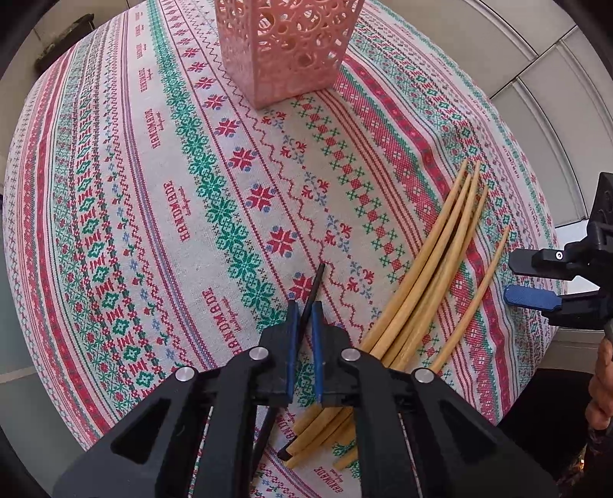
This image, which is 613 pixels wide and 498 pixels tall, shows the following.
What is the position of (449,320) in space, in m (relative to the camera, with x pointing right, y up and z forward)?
(0.107, -0.052, 0.148)

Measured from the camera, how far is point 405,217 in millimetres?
153

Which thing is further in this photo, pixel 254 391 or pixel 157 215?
pixel 157 215

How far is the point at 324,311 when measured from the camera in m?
0.14

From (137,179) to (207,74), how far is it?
0.11m

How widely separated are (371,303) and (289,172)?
9.7 centimetres

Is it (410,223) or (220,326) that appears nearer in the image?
(220,326)

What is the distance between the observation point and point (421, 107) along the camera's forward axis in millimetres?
174

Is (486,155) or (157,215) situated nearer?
(157,215)

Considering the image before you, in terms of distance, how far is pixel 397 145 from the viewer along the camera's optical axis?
16.1cm

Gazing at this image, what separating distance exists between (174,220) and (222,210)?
0.03m

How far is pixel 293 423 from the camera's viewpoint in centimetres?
12.1

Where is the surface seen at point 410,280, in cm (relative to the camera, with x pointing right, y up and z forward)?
(6.7, -1.9, 14.1)

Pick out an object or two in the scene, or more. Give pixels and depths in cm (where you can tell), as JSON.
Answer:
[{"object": "pink perforated holder", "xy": [286, 46]}, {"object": "tablecloth", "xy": [115, 192], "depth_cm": 12.6}, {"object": "black chopstick", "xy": [312, 291], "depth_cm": 13.5}]

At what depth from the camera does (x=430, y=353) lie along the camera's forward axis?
0.468 feet

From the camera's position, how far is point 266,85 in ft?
0.40

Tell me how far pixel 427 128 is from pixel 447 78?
0.13 metres

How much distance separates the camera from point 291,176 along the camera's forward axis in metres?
0.14
